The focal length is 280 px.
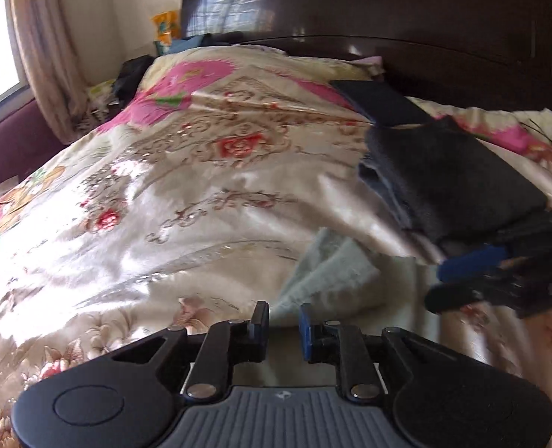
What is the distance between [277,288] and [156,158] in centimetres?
38.7

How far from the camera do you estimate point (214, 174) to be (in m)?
0.438

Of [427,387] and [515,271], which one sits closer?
[427,387]

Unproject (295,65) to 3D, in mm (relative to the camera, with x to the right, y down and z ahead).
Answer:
(46, -414, 640)

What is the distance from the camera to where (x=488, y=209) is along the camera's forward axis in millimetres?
258

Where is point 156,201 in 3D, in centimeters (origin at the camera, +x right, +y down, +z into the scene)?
(-18.6, -3.8, 40.5)

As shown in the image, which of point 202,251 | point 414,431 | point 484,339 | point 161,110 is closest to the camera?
point 414,431

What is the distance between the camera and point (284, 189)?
0.387 meters

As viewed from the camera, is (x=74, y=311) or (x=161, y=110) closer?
(x=74, y=311)

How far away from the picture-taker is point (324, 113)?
1.679 ft

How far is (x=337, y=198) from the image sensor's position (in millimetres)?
352

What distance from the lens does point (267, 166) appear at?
1.426 ft

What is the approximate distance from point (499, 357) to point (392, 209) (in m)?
0.209

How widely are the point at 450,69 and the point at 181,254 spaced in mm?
777

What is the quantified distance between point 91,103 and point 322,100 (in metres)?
1.676

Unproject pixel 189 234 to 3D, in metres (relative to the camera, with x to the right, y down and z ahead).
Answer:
(-0.108, 0.012, 0.337)

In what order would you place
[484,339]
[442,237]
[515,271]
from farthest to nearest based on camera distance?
[442,237], [484,339], [515,271]

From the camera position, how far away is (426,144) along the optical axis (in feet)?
1.087

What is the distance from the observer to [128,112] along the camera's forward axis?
2.484ft

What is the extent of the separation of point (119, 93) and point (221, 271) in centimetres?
125.7

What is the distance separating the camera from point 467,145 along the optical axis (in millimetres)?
335

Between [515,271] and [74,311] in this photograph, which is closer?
[515,271]

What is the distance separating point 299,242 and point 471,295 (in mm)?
184
